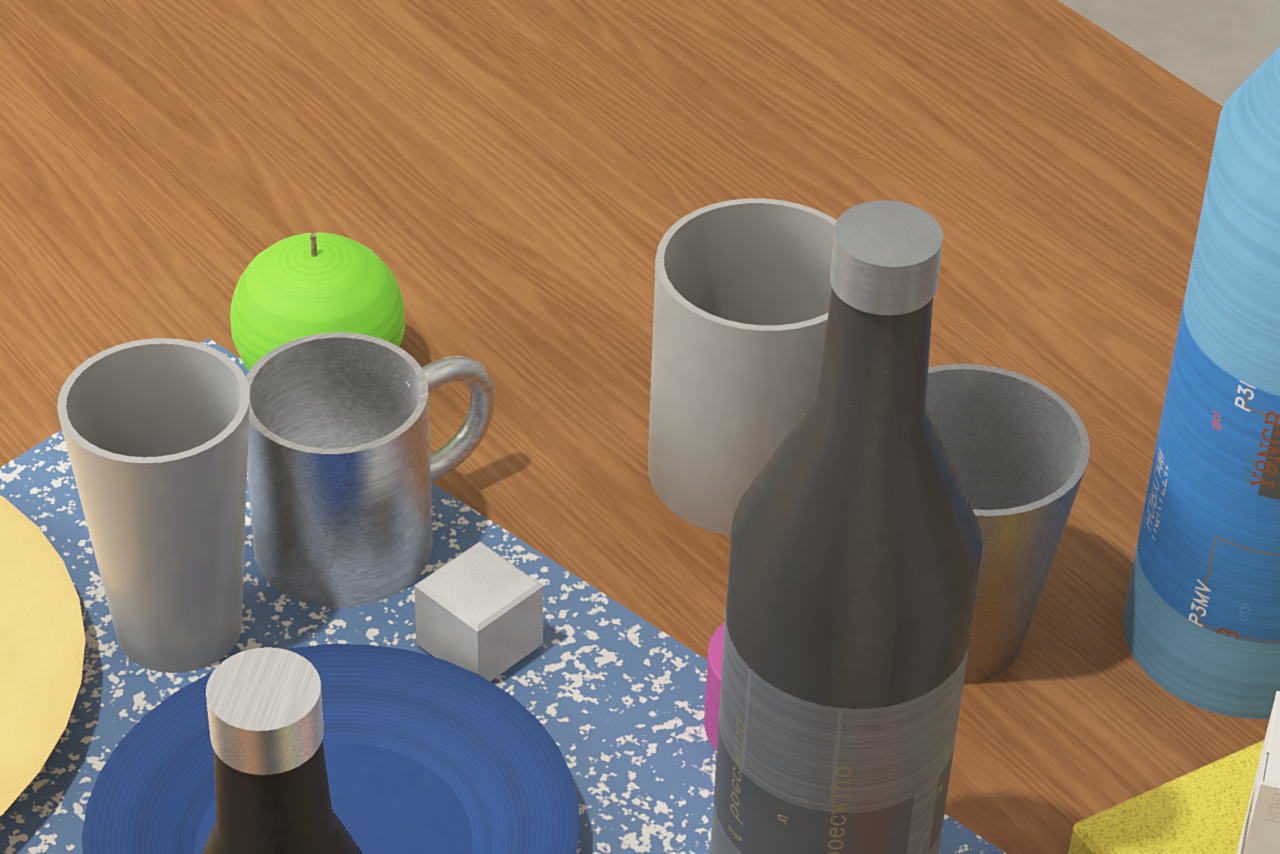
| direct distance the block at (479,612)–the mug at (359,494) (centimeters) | 6.3 |
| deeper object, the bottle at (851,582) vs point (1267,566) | point (1267,566) |
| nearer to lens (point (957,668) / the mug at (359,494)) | point (957,668) |
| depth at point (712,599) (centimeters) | 112.3 |
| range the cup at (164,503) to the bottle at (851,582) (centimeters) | 28.4 |
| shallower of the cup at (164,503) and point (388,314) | cup at (164,503) |
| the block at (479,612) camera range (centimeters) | 106.6 |
